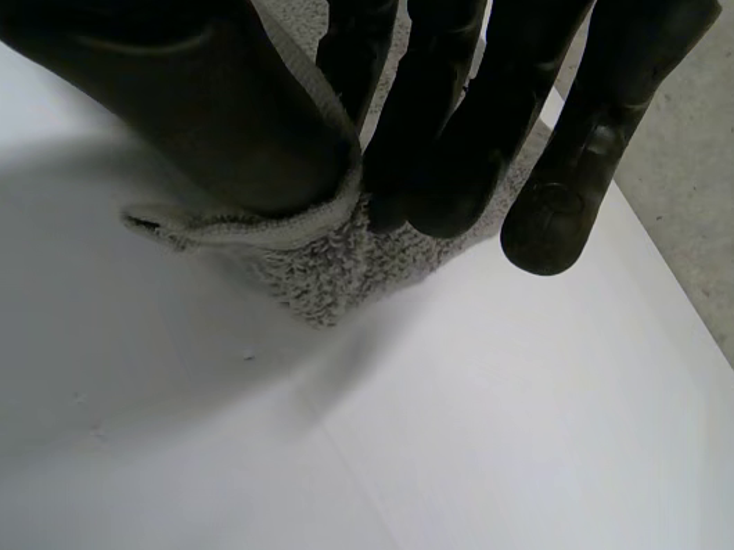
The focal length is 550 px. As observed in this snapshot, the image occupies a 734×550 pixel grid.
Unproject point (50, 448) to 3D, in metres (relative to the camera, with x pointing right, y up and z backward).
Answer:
(-0.066, -0.036, -0.113)

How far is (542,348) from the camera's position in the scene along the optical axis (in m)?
0.27

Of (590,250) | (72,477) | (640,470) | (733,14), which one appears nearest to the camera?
(72,477)

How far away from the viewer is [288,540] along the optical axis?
13.9 centimetres

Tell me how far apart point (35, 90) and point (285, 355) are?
3.73 inches

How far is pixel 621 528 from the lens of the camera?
25.9 cm

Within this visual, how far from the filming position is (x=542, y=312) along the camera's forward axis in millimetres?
290

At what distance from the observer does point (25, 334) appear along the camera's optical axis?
11.7 cm

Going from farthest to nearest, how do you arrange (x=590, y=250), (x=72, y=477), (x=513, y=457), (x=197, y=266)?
(x=590, y=250), (x=513, y=457), (x=197, y=266), (x=72, y=477)

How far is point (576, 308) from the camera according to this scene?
33.1cm

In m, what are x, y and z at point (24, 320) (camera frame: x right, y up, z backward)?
(-0.074, -0.010, -0.118)

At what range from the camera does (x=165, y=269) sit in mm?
143

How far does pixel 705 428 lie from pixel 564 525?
0.899 feet

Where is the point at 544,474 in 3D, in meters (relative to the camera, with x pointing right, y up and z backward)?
(0.075, -0.084, -0.229)

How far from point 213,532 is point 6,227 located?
0.08 m

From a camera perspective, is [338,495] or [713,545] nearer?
[338,495]

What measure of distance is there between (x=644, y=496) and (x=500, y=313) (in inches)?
5.53

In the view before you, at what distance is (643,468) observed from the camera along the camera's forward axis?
0.31m

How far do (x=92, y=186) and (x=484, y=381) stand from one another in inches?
6.28

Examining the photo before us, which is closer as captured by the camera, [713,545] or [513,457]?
[513,457]

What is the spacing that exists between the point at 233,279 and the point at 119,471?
0.06 m

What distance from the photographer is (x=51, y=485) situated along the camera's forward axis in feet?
0.36
